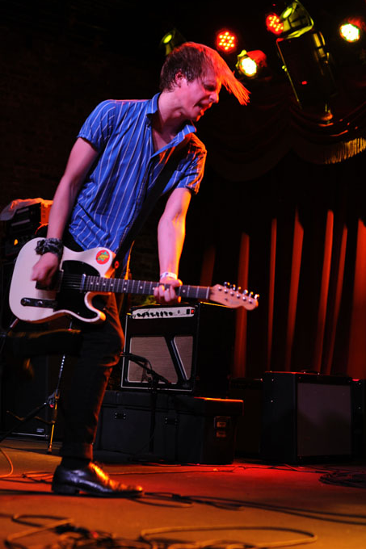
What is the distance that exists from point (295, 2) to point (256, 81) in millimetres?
932

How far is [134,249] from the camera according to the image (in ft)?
25.6

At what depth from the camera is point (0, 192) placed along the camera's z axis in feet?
23.3

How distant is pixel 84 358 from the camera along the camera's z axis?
2561 millimetres

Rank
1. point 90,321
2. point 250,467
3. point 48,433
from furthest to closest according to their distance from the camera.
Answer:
point 48,433 → point 250,467 → point 90,321

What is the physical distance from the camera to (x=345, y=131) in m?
5.69

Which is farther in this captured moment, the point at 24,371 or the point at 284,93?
the point at 284,93

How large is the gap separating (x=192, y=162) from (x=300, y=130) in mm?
3367

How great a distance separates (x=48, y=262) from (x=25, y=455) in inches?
88.7

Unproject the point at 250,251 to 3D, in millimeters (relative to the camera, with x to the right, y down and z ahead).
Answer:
(712, -242, 7049)

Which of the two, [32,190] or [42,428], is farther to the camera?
[32,190]

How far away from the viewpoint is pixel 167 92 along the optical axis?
2.80 meters

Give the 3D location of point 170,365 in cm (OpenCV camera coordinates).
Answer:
(-9, 66, 492)

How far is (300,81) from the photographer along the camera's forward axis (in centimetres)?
590

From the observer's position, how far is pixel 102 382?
8.42 ft

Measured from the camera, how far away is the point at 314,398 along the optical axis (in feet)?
15.8

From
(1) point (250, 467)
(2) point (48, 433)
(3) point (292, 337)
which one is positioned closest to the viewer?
(1) point (250, 467)

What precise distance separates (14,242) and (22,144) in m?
2.18

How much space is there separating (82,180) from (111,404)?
8.90 feet

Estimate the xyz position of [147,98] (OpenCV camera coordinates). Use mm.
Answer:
(-425, -2110, 8017)

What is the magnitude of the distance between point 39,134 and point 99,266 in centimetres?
529

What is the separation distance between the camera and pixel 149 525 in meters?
2.11
